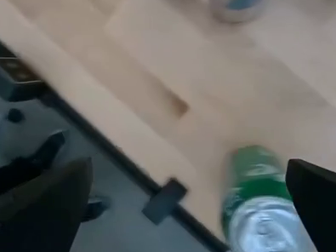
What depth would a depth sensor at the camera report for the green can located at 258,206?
6.9 inches
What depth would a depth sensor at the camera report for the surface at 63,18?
12.1 inches
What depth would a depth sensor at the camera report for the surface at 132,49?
11.7 inches
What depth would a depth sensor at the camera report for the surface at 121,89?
12.1 inches
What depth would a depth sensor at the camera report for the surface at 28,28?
12.5 inches
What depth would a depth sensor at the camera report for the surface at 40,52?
12.6 inches
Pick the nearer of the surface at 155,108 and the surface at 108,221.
The surface at 155,108
